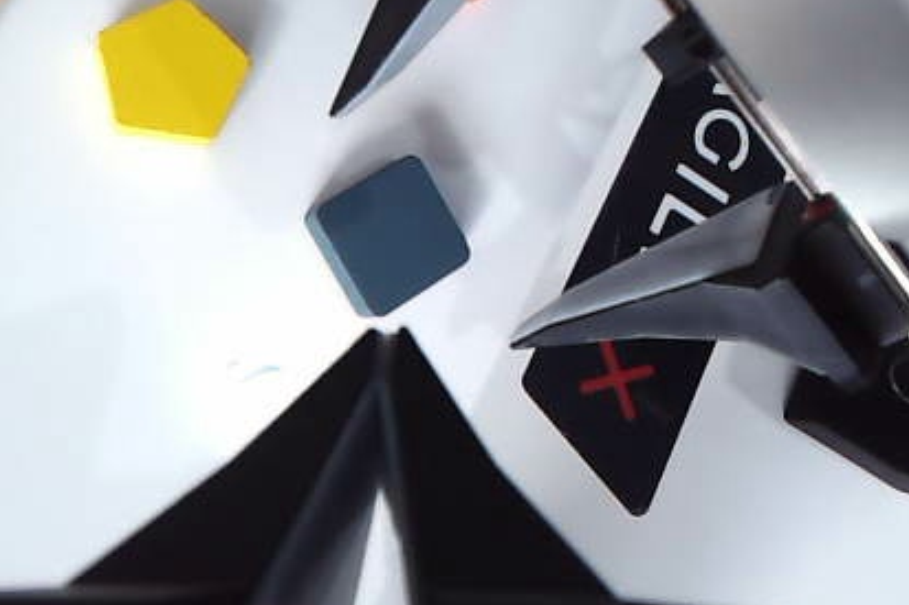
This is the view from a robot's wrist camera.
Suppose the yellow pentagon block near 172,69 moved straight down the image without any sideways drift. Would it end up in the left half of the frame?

yes

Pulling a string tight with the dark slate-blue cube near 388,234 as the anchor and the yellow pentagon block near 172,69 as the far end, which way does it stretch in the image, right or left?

left

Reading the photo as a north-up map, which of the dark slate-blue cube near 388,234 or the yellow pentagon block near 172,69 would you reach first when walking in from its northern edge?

the yellow pentagon block

